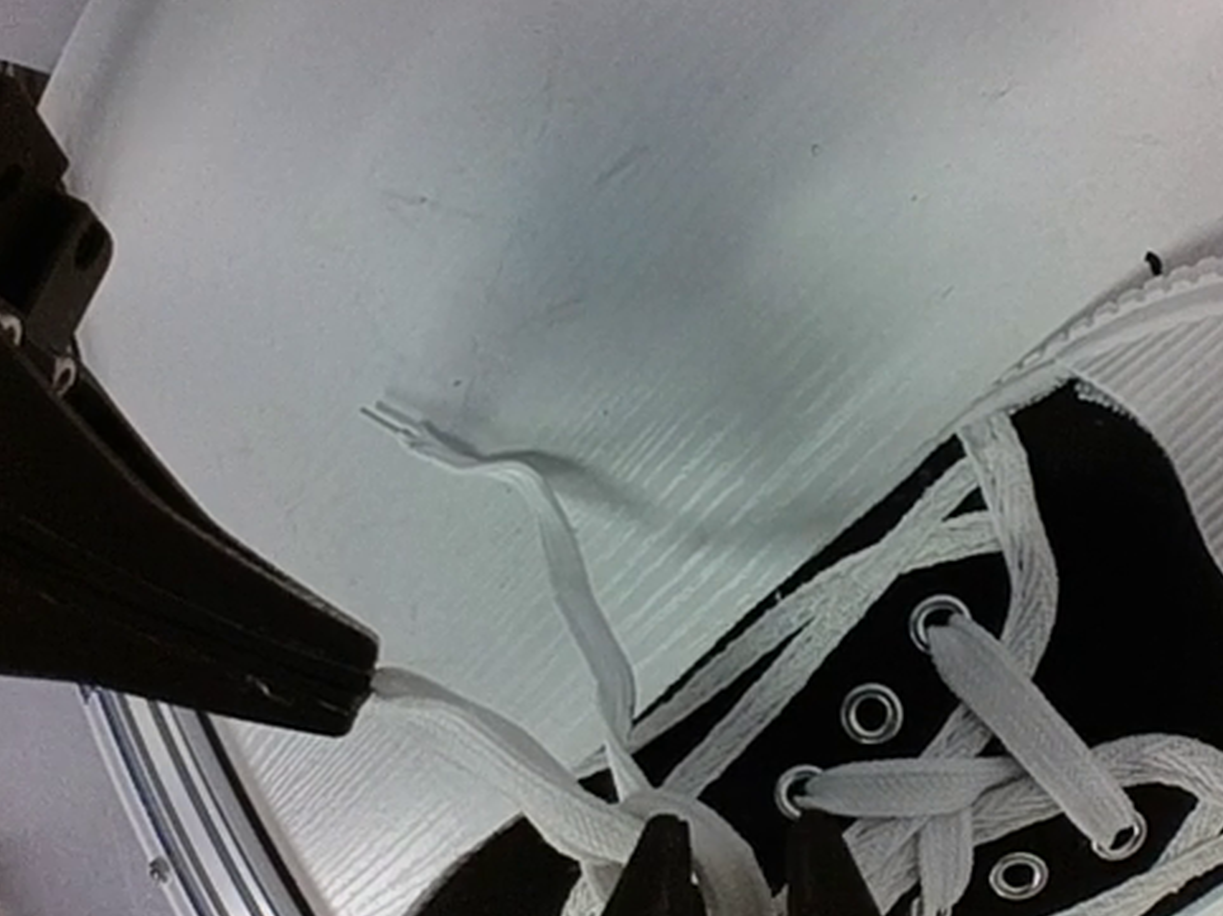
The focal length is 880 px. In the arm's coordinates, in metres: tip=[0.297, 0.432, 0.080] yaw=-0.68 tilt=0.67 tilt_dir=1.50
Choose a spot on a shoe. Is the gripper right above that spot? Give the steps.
Shoe: at (1130, 628)
Going straight down, the gripper lands at: (822, 784)
Offset right in the image ≈ 0.041 m
Offset up in the image ≈ 0.021 m
Image right, in the arm's axes = (cos(yaw), sin(yaw)) = (cos(-0.68), sin(-0.68)) = (0.778, -0.629)
Image up, in the arm's axes = (-sin(yaw), cos(yaw)) = (0.629, 0.778)
Move = offset right · image right + offset up · image up = 0.041 · (0.778, -0.629) + 0.021 · (0.629, 0.778) = (0.045, -0.009) m
Target = tip + move = (0.297, 0.432) + (0.045, -0.009) = (0.342, 0.423) m
Length of the move = √(0.045² + (-0.009)²) = 0.046 m
Lined up (within 0.02 m)? 0.046 ≥ 0.02, so no
